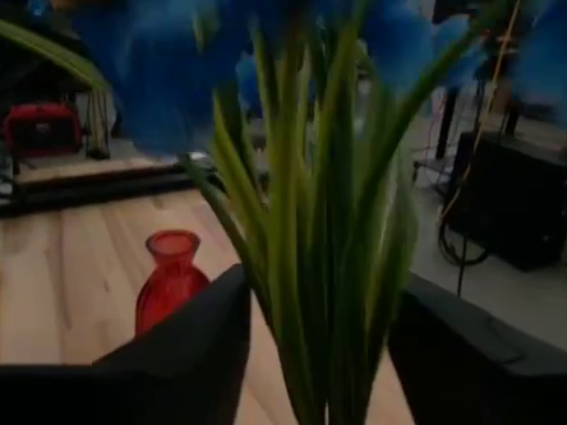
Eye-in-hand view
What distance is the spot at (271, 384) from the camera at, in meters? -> Around 0.315 m
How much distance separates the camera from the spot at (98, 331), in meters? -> Around 0.354 m
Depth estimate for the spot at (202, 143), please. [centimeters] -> Around 8.5 cm
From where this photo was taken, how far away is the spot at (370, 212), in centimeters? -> Around 8.6 cm
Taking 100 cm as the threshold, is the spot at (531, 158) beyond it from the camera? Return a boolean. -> True
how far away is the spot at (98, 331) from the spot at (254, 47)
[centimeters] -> Around 34.3 cm
